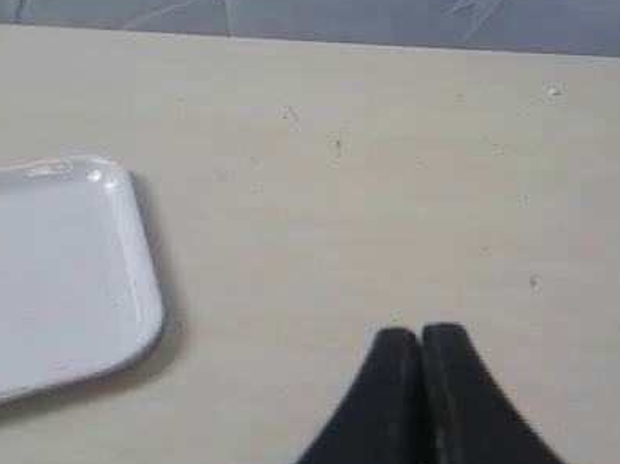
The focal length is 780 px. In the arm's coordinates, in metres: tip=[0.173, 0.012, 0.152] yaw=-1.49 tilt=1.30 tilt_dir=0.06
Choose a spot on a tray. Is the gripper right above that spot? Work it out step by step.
Tray: pixel (68, 287)
Spot straight below the gripper: below the image
Offset right in the image ≈ -0.164 m
Offset up in the image ≈ 0.218 m
Image right, in the arm's axes = (cos(yaw), sin(yaw)) = (cos(-1.49), sin(-1.49)) = (0.081, -0.997)
Image up, in the arm's axes = (-sin(yaw), cos(yaw)) = (0.997, 0.081)
Move = offset right · image right + offset up · image up = -0.164 · (0.081, -0.997) + 0.218 · (0.997, 0.081) = (0.204, 0.181) m
Goal = tip + move = (0.173, 0.012) + (0.204, 0.181) = (0.377, 0.193) m
Distance to move = √(0.204² + 0.181²) = 0.273 m
Lined up (within 0.02 m)? 0.273 ≥ 0.02, so no
